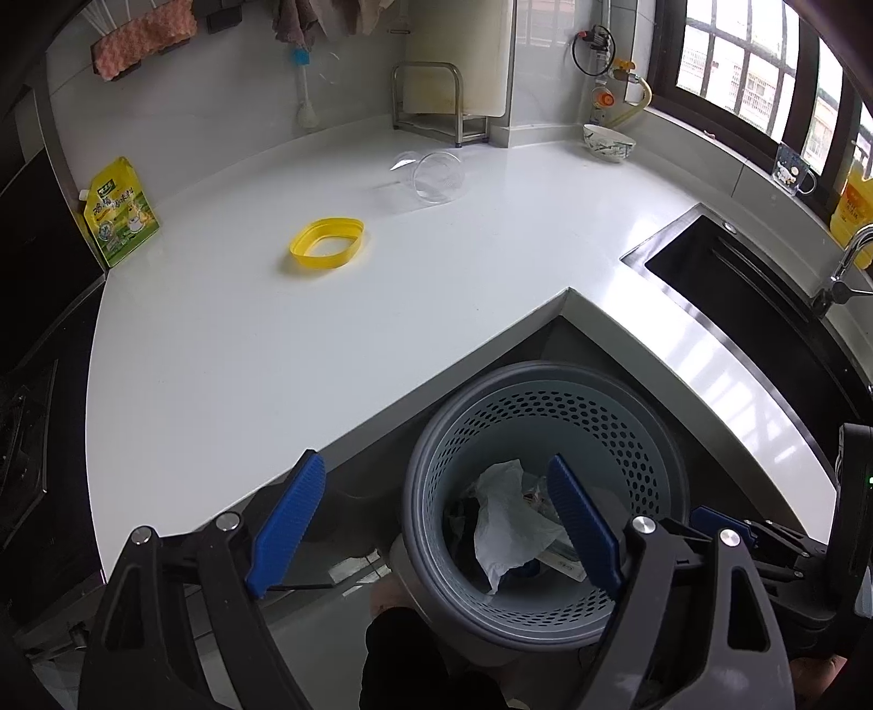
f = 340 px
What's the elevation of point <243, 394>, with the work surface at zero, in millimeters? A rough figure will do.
0 mm.

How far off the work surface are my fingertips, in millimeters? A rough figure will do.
67 mm.

